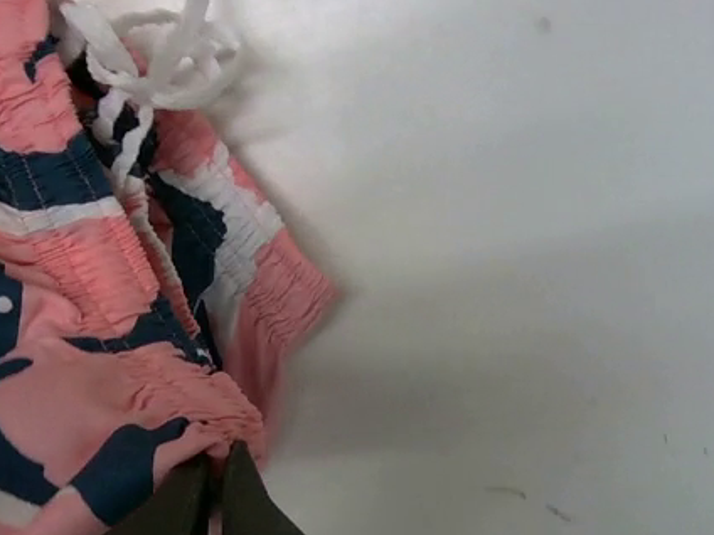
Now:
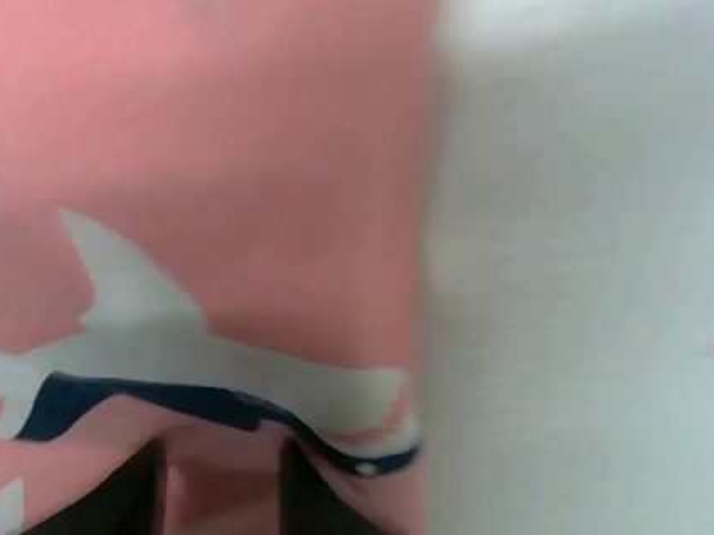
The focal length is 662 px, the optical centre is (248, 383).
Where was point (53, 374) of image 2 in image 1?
out of view
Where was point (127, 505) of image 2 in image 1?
on the gripper
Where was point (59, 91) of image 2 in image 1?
out of view
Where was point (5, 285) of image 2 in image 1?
out of view
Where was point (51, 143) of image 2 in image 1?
out of view
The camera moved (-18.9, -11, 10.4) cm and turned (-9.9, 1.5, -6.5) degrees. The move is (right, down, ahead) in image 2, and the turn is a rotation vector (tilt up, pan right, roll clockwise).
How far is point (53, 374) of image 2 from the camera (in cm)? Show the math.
In image 1: out of view, so can't triangulate
Depth ~ 14.5 cm
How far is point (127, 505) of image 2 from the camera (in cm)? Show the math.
In image 1: it moves with the camera, so can't triangulate
Depth ~ 11.2 cm
